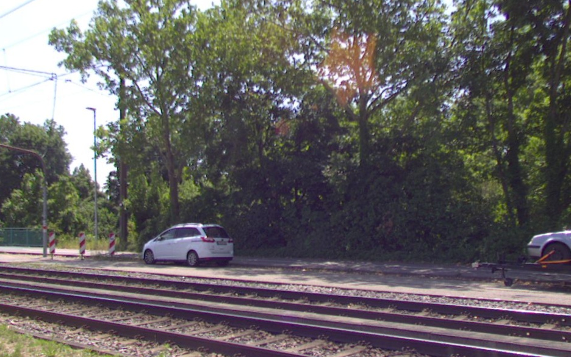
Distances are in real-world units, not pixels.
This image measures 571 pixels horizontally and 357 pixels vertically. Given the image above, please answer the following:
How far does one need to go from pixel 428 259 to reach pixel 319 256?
501 centimetres

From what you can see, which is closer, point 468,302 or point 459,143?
point 468,302

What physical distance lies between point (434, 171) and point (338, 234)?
4.75 meters

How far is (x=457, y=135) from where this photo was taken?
22212 mm

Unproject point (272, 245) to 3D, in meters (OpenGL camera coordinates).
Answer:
(-0.61, -3.12, -28.91)

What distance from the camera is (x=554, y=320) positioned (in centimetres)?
888

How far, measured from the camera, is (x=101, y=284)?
13742mm

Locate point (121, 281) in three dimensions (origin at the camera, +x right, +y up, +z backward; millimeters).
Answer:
(-4310, -2621, -15763)

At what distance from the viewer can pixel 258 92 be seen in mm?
30291

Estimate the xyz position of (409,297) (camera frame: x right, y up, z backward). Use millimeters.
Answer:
(2340, -2186, -11393)

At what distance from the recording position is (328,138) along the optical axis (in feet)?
99.1

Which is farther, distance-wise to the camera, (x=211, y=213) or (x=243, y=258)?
(x=211, y=213)

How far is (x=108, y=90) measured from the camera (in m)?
34.8

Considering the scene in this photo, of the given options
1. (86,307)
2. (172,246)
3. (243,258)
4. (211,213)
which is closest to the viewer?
(86,307)

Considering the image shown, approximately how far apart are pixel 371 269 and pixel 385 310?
10508 millimetres

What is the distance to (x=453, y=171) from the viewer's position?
86.0 ft

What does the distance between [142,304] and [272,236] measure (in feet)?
61.8

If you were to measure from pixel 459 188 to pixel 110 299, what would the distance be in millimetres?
16974

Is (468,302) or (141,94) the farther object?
(141,94)

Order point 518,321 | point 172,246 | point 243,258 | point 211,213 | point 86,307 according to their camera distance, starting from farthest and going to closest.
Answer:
point 211,213 > point 243,258 > point 172,246 > point 86,307 > point 518,321

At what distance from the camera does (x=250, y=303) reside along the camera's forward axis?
1074 centimetres

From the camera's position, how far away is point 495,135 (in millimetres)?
24336

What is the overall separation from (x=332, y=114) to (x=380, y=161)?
21.5ft
